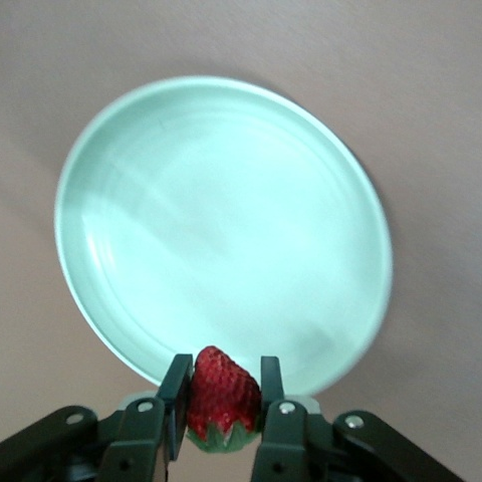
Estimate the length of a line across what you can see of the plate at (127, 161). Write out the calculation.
True size ≈ 19.5 cm
Edges: (54, 220), (391, 246)
Size in the image = √((391 − 54)² + (246 − 220)²) = 338 px
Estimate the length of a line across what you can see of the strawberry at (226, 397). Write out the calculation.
True size ≈ 3.2 cm
Edges: (217, 452), (233, 361)
Size in the image = √((233 − 217)² + (452 − 361)²) = 92 px
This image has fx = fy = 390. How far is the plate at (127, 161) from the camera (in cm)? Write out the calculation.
Distance = focal length × true size / size in the image = 390 × 19.5 / 338 = 22.5 cm
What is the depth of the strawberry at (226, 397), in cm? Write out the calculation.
Distance = focal length × true size / size in the image = 390 × 3.2 / 92 = 13.6 cm
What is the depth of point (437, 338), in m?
0.232
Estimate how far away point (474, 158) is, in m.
0.195
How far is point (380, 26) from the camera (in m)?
0.186
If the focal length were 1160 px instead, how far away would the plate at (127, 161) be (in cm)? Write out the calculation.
Distance = focal length × true size / size in the image = 1160 × 19.5 / 338 = 66.9 cm
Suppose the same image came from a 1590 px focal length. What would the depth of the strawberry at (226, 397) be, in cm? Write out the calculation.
Distance = focal length × true size / size in the image = 1590 × 3.2 / 92 = 55.3 cm
